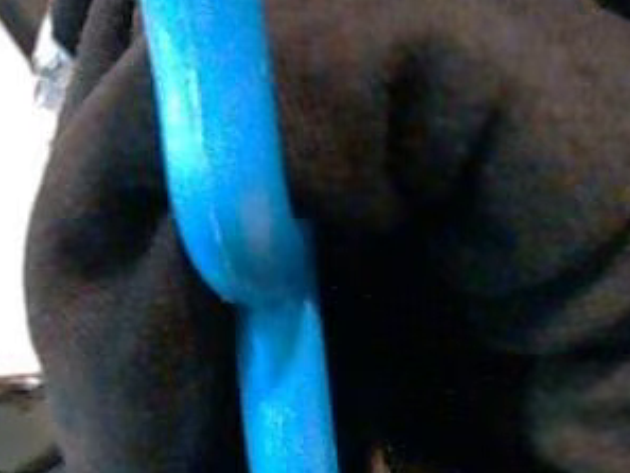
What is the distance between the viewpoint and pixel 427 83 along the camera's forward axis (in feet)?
0.208

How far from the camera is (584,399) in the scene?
78 mm

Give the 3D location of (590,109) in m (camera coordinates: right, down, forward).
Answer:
(0.020, -0.010, 0.065)

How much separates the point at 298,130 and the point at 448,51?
0.041ft

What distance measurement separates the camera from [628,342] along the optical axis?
7.4 centimetres

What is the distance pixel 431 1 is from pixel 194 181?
2.3 centimetres

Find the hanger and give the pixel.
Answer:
[217,100]

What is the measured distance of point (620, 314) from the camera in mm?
70

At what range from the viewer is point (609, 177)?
65mm

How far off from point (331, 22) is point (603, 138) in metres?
0.022

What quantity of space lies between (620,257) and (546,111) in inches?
0.54

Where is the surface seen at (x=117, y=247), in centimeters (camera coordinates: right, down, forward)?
(-1.5, 0.1, 6.6)

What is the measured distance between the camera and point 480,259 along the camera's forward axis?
69 millimetres

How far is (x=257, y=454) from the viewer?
6.5cm

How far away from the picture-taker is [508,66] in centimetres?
6.3
